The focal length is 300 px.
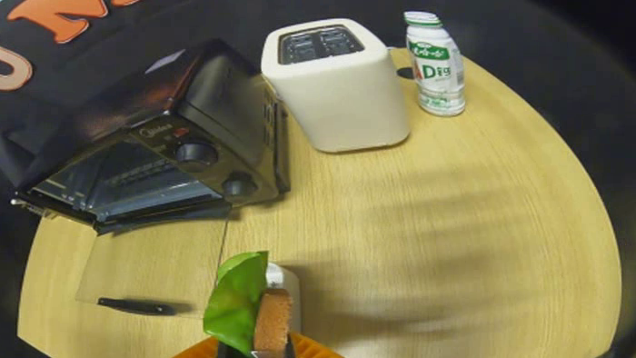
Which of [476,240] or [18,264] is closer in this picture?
[476,240]

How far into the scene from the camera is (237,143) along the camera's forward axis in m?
0.27

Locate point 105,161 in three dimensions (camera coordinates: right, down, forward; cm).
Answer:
(-39.0, -5.9, 45.9)

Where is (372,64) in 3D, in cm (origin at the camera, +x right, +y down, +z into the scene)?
(5.3, -12.0, 24.8)

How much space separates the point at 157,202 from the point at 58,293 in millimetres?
361

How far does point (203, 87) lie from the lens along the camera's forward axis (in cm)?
25.2

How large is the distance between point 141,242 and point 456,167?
0.47 m

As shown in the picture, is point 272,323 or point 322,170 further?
point 322,170

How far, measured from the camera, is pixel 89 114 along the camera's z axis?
299 mm

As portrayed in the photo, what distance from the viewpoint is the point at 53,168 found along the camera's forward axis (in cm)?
25.5

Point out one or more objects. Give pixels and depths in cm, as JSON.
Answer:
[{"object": "small drink bottle", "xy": [436, 64], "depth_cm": 30.9}, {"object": "black toaster oven", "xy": [174, 142], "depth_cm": 23.3}, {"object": "white slot toaster", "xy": [338, 87], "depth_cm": 27.6}]

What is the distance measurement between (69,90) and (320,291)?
1033 millimetres

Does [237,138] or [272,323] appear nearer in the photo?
[272,323]

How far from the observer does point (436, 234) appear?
11.46 inches

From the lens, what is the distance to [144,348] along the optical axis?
281 mm

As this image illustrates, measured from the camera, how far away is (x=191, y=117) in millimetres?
221

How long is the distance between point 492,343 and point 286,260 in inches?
9.77

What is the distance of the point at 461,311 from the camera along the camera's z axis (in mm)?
235
